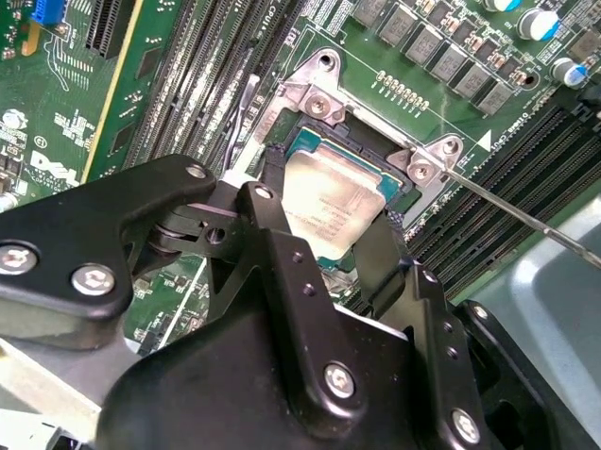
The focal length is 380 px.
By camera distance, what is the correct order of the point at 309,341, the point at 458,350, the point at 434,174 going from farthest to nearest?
1. the point at 434,174
2. the point at 458,350
3. the point at 309,341

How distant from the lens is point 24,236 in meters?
0.061

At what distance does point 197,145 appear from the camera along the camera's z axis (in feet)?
0.475

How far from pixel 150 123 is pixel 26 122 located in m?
0.053

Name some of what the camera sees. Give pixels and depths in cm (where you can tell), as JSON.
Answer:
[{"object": "thin locking lever", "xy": [528, 224]}, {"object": "cpu", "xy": [328, 203], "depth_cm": 14.8}]

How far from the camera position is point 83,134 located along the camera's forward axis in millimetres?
148

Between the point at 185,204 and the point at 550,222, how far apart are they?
148 mm

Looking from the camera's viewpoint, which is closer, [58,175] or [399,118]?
[399,118]

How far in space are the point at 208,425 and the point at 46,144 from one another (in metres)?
0.149

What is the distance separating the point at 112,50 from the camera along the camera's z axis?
0.123m

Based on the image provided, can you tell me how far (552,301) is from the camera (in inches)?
5.89

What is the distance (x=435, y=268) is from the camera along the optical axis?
17.3 cm

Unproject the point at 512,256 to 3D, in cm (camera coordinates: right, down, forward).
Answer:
(9.5, 1.4, 16.7)

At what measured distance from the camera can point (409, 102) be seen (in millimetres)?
133

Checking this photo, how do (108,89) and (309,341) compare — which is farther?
(108,89)

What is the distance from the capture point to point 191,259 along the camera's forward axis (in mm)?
183

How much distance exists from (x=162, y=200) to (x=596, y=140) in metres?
0.149

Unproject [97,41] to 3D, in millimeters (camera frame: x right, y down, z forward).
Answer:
(-66, -60, 119)
